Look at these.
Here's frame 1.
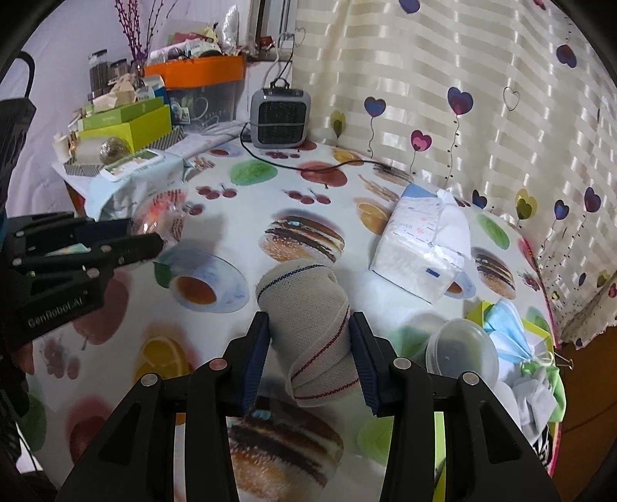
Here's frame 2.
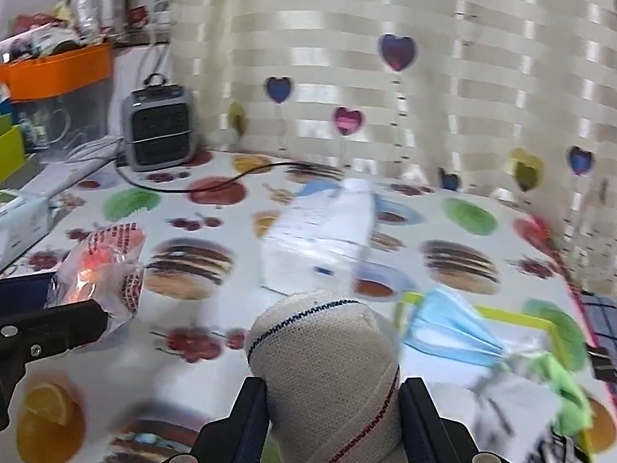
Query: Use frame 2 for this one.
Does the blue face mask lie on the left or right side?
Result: Right.
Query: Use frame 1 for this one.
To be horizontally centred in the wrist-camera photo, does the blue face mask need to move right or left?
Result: Left.
